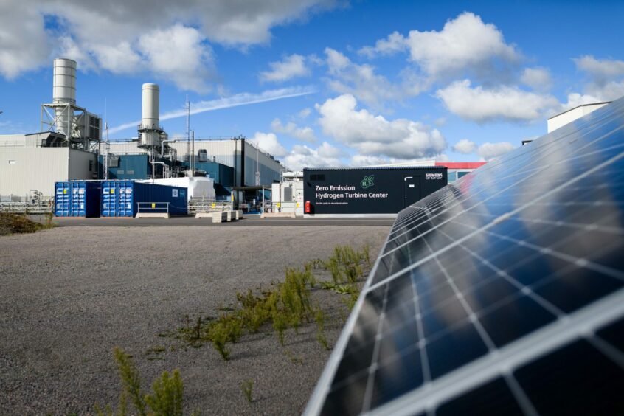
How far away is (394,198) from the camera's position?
33312mm

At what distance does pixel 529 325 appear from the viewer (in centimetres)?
126

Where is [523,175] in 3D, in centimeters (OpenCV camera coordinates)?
(236, -37, 459)

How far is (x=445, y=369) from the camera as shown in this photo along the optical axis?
1290 millimetres

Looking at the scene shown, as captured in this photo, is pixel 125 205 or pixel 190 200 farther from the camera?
pixel 190 200

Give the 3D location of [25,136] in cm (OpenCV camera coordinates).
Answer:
(-4736, -1189, 6788)

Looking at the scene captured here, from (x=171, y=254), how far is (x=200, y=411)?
393 inches

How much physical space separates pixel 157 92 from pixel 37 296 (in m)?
63.2

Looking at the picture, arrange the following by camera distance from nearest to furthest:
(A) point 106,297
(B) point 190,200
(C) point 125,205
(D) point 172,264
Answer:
1. (A) point 106,297
2. (D) point 172,264
3. (C) point 125,205
4. (B) point 190,200

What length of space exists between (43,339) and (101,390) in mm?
2037

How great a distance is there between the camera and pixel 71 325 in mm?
6273

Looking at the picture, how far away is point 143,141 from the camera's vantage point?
64.7m

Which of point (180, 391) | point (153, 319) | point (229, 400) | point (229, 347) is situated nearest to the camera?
point (180, 391)

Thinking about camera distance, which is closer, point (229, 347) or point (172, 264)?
point (229, 347)

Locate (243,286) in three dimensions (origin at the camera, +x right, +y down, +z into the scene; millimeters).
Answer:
(-1472, 1695, 8859)

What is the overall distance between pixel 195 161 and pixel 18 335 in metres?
69.3

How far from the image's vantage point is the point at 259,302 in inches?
280

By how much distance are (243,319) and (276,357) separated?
4.22ft

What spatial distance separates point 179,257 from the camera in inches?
499

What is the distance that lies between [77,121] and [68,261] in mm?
60114

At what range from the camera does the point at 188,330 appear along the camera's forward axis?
6.01m

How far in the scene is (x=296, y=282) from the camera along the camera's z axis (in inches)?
286

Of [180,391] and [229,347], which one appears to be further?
[229,347]
